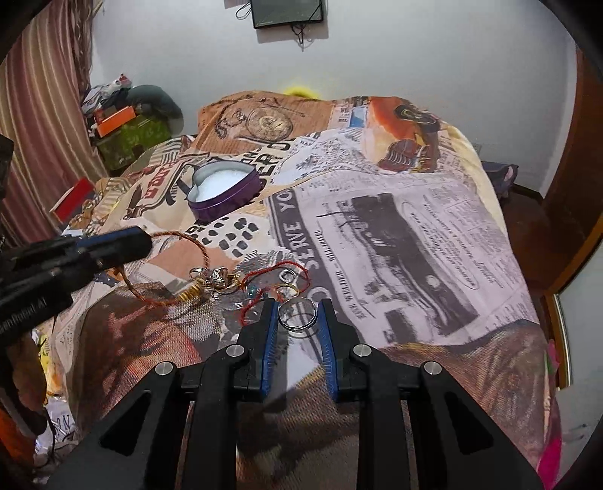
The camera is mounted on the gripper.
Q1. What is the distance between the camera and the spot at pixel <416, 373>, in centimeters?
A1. About 6.5 centimeters

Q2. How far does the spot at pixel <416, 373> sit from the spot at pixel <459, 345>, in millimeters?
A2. About 92 millimeters

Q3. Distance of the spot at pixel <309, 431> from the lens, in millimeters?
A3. About 79 millimeters

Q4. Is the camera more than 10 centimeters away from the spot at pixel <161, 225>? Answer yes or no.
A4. Yes

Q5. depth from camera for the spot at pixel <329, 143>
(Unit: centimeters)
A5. About 38.0 centimeters

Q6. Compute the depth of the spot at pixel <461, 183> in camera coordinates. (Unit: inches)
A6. About 11.3 inches

